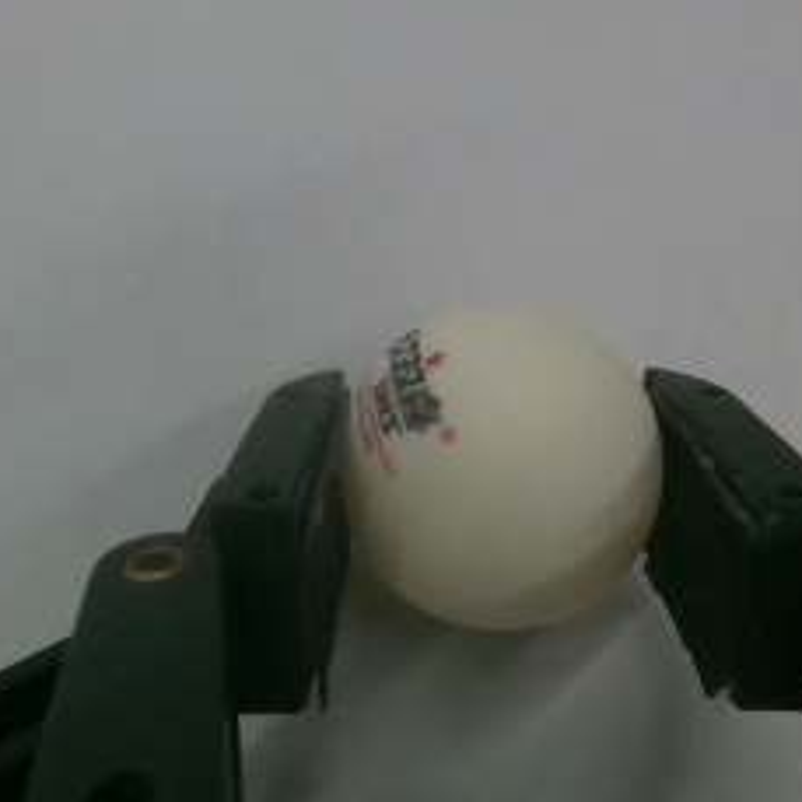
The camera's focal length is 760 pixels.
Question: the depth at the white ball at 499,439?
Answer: 7.4 cm, roughly.

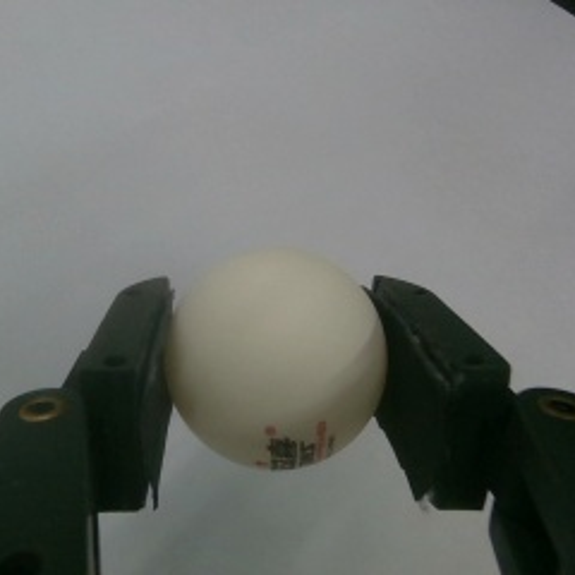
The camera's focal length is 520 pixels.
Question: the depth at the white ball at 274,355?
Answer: 6.7 cm, roughly.

